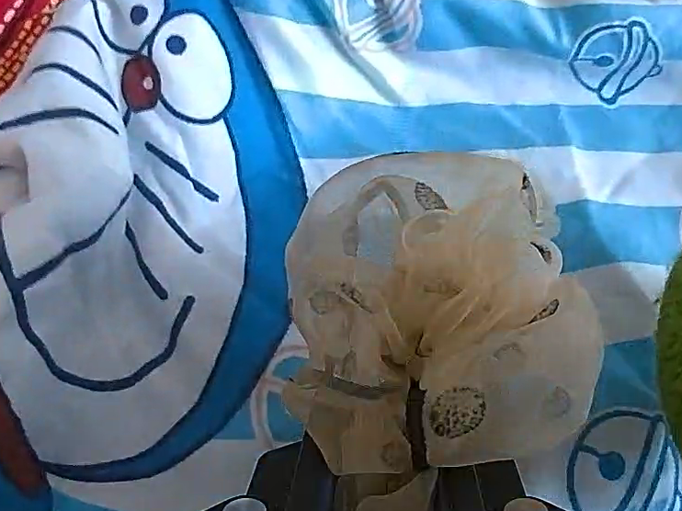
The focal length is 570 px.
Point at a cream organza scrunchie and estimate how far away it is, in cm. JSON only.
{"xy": [437, 325], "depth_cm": 8.9}
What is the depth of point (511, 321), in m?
0.089
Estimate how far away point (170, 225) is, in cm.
15.7
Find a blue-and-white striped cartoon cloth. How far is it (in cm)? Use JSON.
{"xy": [493, 105], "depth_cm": 18.8}
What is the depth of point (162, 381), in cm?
13.9
